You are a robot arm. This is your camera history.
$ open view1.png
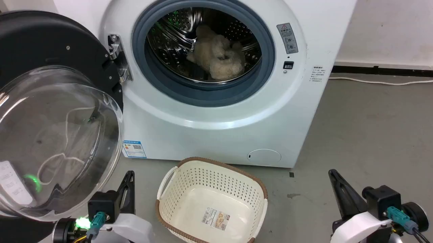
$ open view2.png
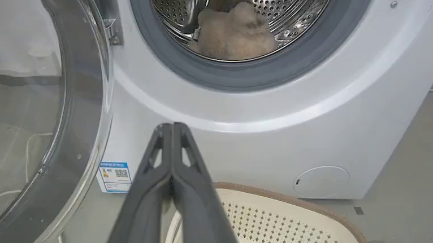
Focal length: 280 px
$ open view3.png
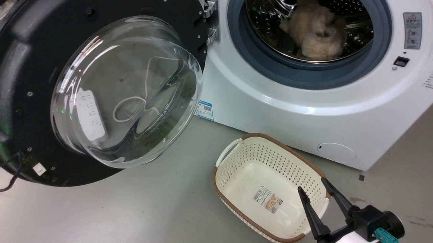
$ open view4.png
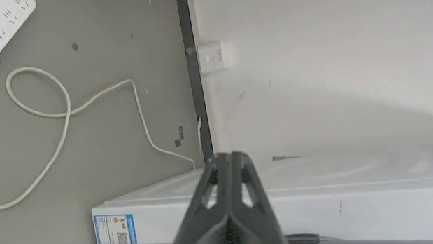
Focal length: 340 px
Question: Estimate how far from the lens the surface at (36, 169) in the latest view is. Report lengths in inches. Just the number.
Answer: 26.5

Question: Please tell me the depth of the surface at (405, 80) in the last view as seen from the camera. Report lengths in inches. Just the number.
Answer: 37.5

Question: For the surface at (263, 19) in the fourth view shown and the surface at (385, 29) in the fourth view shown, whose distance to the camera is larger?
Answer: surface at (263, 19) in the fourth view shown

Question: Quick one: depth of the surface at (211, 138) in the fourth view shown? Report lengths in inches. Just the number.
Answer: 48.3

